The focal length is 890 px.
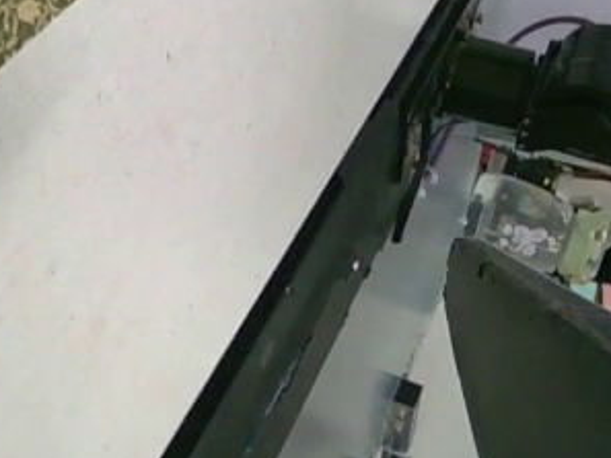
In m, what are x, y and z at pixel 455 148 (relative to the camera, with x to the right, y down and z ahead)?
(0.142, -0.079, 0.874)

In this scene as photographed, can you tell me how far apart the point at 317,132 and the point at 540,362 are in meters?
0.326

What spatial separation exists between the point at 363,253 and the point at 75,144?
0.397 metres

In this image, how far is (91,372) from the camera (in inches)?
10.98

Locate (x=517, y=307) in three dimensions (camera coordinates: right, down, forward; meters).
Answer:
(0.027, 0.010, 0.120)

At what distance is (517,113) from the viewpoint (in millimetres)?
646

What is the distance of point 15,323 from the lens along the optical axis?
0.227 metres

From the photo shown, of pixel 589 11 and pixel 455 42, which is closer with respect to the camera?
pixel 455 42

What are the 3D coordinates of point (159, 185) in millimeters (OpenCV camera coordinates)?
(-47, -14, 281)

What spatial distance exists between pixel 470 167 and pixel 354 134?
1.899 ft

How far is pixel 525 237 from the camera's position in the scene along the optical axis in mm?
1205

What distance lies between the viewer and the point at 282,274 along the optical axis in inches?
18.46

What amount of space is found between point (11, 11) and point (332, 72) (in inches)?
10.66

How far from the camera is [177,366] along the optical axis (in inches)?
13.75

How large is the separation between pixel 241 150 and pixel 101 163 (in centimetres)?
10.5

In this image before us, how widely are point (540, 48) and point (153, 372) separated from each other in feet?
2.455

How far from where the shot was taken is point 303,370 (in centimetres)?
55.0

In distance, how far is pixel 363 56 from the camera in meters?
0.464

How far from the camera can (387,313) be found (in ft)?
2.629
